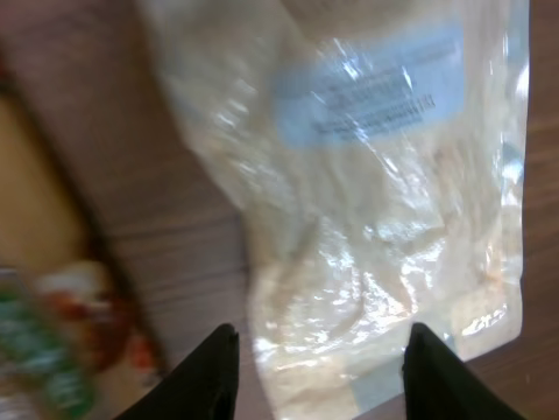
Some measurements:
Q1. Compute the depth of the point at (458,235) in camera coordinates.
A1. 0.179 meters

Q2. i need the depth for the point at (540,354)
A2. 0.265 meters

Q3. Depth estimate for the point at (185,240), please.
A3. 0.190 meters

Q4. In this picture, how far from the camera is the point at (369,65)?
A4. 0.131 meters

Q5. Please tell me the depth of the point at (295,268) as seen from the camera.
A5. 0.191 meters

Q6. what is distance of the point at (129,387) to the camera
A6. 0.184 meters

